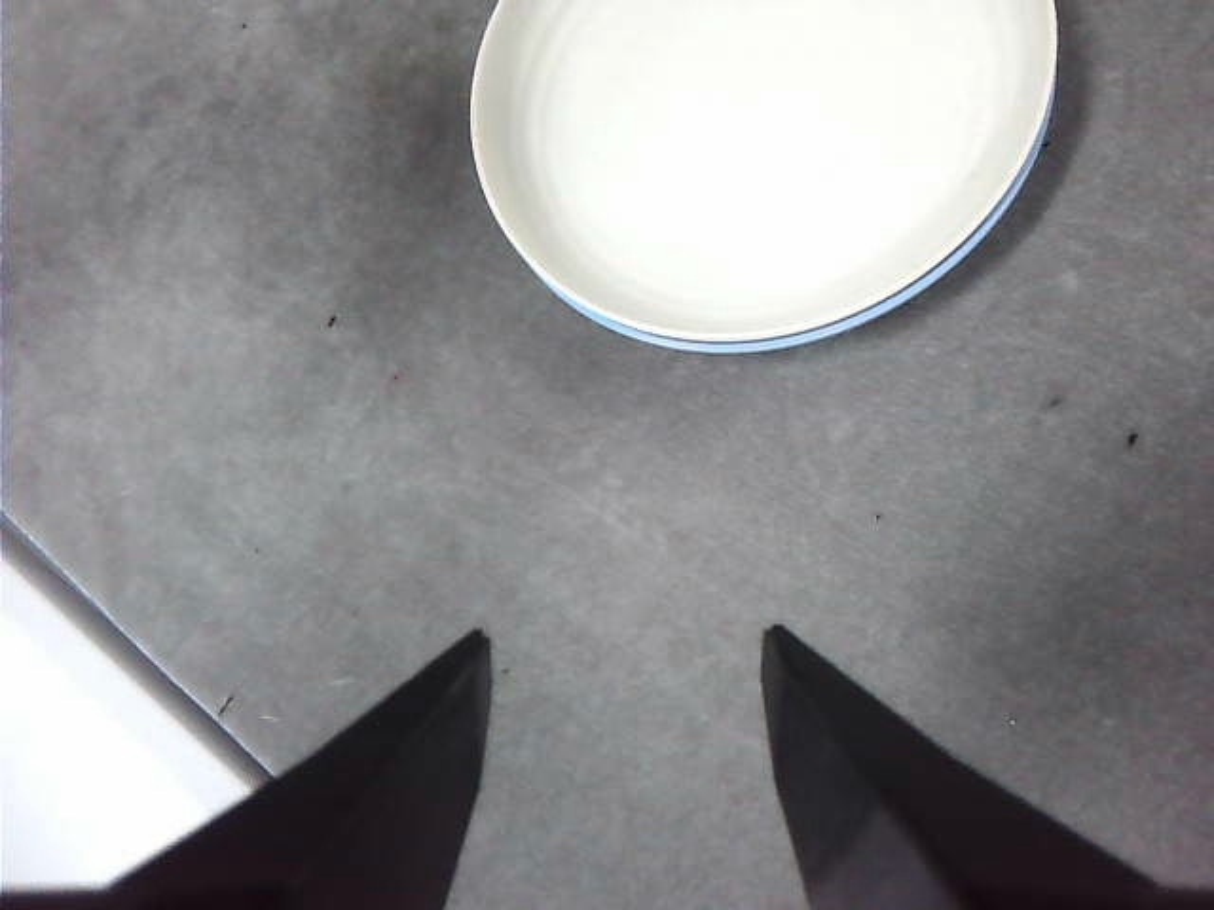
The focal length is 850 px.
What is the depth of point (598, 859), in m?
0.275
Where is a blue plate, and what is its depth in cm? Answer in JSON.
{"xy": [769, 342], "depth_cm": 28.8}
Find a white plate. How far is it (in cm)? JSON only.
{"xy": [759, 154], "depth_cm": 31.7}
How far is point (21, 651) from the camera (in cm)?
35.9
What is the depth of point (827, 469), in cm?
28.5
